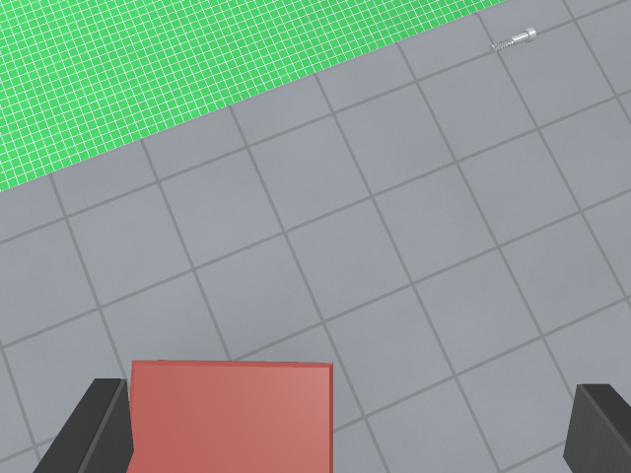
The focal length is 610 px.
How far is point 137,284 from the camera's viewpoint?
0.195 metres

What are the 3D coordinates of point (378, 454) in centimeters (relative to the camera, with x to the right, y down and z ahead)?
(1.9, 6.8, 19.2)

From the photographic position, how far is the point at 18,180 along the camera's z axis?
1.133 m

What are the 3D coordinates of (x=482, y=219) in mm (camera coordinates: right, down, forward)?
(56, -6, 210)

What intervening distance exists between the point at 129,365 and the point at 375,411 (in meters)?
0.079

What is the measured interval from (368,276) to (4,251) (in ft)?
0.388

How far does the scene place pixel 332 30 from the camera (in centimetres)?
125.3

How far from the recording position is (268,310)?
0.197m

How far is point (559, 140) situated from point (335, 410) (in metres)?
0.121

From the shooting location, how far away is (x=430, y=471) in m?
0.192

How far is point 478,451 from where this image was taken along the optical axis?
195mm

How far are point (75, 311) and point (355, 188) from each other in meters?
0.100

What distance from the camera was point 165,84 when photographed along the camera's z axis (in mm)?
1197

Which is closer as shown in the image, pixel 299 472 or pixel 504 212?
pixel 299 472

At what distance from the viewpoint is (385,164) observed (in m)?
0.211

